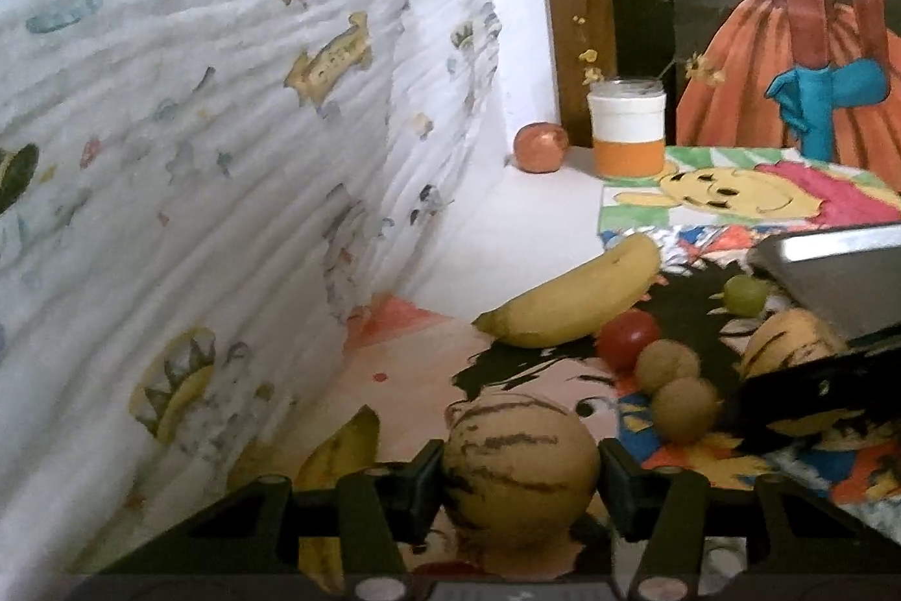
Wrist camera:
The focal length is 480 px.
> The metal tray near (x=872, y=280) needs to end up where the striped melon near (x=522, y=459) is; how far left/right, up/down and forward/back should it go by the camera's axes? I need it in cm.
Left: 25.1 centimetres, then down: 7.2 centimetres, then back: 15.1 centimetres.
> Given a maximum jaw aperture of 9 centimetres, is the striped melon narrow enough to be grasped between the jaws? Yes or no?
Yes.
